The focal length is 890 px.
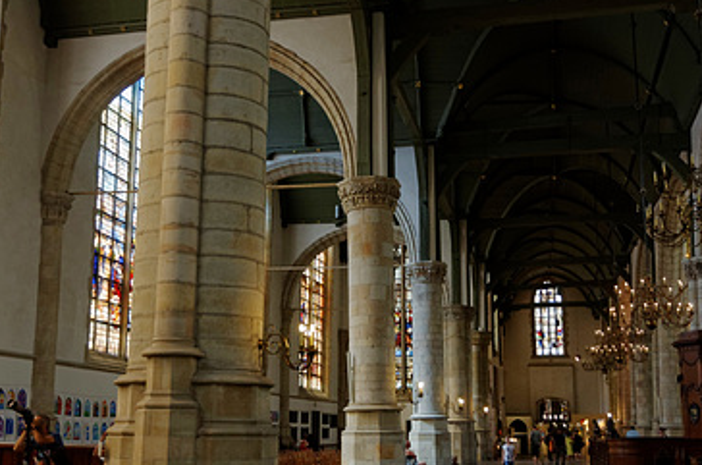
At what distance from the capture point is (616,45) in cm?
2282

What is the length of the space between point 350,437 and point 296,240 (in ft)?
59.8

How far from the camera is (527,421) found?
5843 cm

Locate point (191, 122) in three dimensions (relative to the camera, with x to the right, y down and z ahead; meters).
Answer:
(-1.37, -0.94, 7.74)

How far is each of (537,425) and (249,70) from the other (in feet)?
173

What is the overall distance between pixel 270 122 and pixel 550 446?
898 inches

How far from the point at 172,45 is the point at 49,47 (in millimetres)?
13312

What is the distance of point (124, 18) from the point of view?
19.6 m

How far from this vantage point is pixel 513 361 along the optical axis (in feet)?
196

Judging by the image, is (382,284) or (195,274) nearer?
(195,274)

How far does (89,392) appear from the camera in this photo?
804 inches

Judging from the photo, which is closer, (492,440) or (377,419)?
(377,419)

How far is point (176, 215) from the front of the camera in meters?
7.54

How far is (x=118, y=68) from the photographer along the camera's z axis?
19726 millimetres

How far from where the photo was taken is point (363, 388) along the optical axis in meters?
15.8

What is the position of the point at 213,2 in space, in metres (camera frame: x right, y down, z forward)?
(-1.23, -2.04, 8.04)

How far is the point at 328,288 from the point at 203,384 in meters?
31.0

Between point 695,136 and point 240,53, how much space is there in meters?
16.7

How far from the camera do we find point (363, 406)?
15.7 metres

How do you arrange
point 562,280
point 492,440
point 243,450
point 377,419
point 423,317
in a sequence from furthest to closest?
point 562,280 > point 492,440 > point 423,317 > point 377,419 > point 243,450

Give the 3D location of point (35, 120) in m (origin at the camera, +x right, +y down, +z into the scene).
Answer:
(-6.76, -2.39, 19.38)

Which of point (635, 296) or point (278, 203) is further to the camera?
point (278, 203)

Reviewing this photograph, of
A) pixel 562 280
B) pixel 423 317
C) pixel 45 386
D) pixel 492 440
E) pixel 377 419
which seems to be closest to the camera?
pixel 377 419
